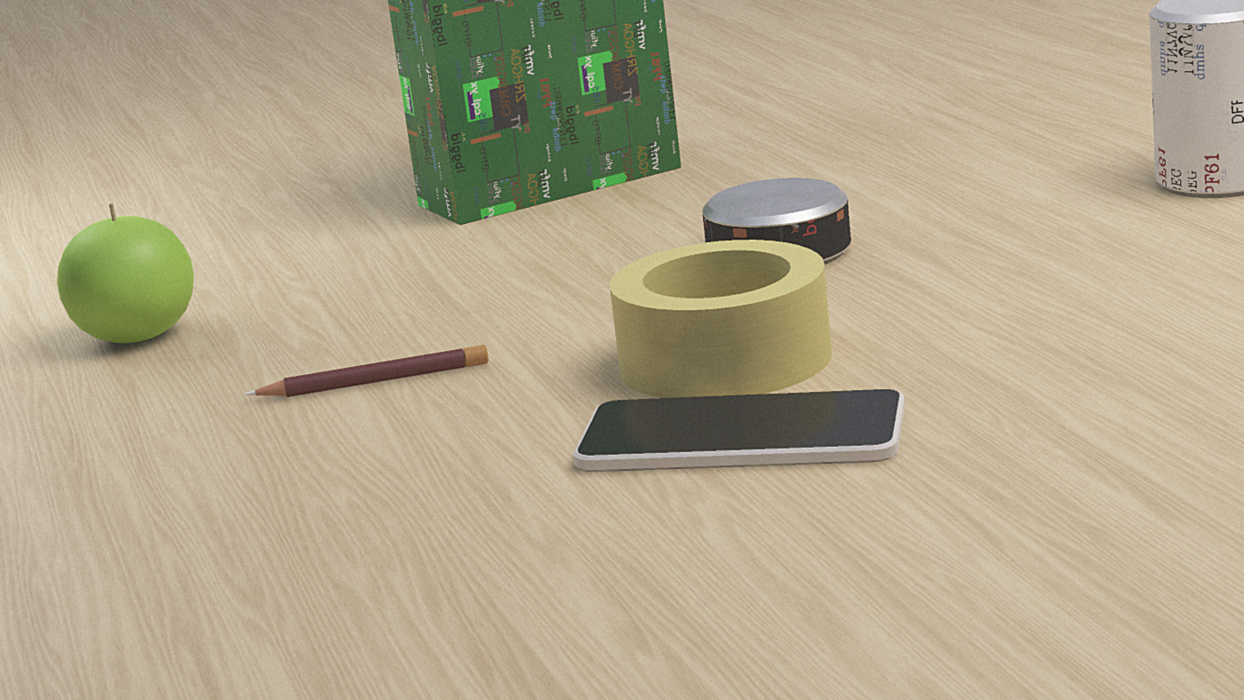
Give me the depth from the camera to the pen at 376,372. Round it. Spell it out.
Four feet
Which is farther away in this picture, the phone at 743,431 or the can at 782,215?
The can
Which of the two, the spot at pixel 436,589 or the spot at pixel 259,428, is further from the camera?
The spot at pixel 259,428
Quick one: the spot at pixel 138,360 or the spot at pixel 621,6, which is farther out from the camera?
The spot at pixel 621,6
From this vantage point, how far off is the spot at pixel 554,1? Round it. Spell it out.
Five feet
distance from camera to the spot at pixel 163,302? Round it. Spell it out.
Four feet
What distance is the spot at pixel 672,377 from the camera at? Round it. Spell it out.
Four feet
